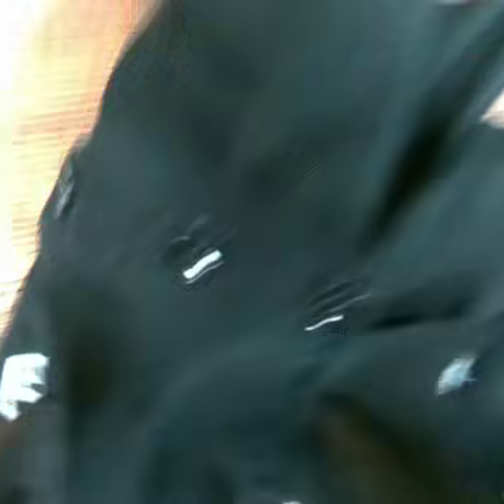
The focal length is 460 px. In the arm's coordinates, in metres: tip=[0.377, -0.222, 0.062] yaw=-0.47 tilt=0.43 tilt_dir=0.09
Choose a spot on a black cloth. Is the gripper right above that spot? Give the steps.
Black cloth: pixel (405, 235)
Spot straight below the gripper: (121, 310)
Error right in the picture ≈ 0.129 m
Error up in the picture ≈ 0.016 m
Picture right, in the arm's axes = (cos(yaw), sin(yaw)) = (cos(-0.47), sin(-0.47)) = (0.892, -0.453)
Picture up, in the arm's axes = (-sin(yaw), cos(yaw)) = (0.453, 0.892)
Move = error right × picture right + error up × picture up = 0.129 × (0.892, -0.453) + 0.016 × (0.453, 0.892) = (0.122, -0.044) m
New position = tip + move = (0.377, -0.222) + (0.122, -0.044) = (0.499, -0.266) m
Length of the move = √(0.122² + (-0.044)²) = 0.130 m
Lined up (within 0.02 m)? 0.130 ≥ 0.02, so no
